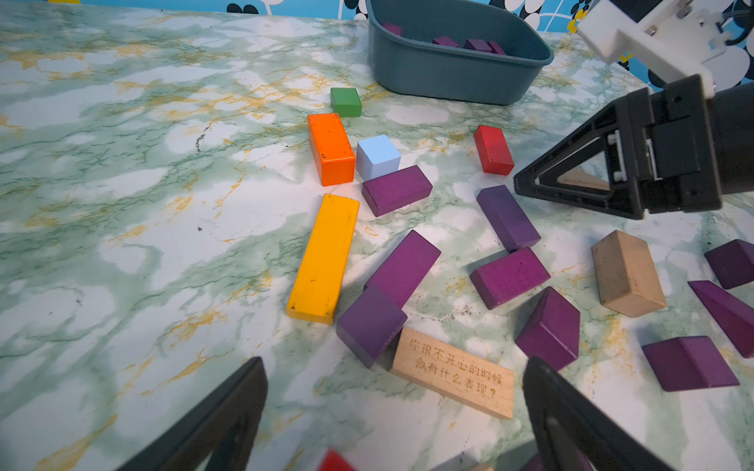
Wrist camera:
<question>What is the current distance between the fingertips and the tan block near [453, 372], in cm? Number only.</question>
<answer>9</answer>
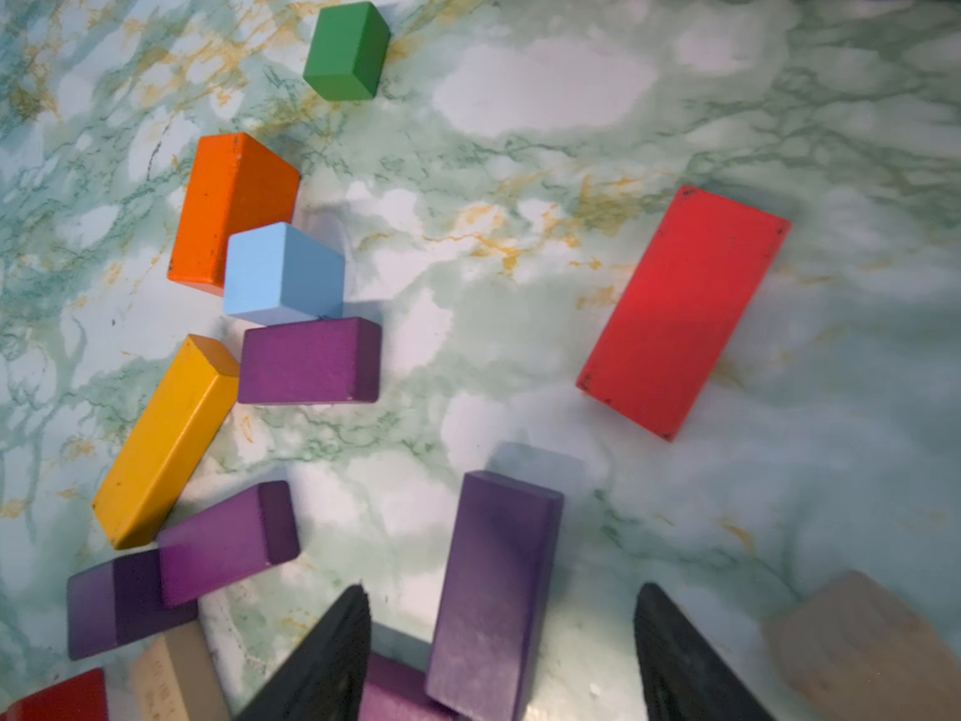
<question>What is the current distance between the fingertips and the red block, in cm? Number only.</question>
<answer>8</answer>
